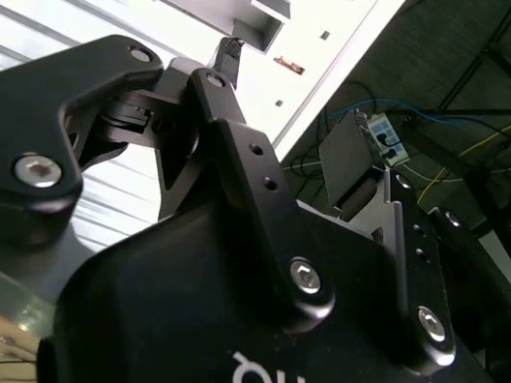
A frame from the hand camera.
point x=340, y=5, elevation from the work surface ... 0.0cm
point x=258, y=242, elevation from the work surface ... 28.8cm
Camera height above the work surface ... 33.4cm
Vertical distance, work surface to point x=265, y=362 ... 30.7cm
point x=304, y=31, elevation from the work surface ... 0.0cm
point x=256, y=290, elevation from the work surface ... 29.5cm
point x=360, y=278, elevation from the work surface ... 28.3cm
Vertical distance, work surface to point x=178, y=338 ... 30.7cm
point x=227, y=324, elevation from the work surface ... 30.3cm
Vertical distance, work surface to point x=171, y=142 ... 24.5cm
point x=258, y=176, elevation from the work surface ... 27.0cm
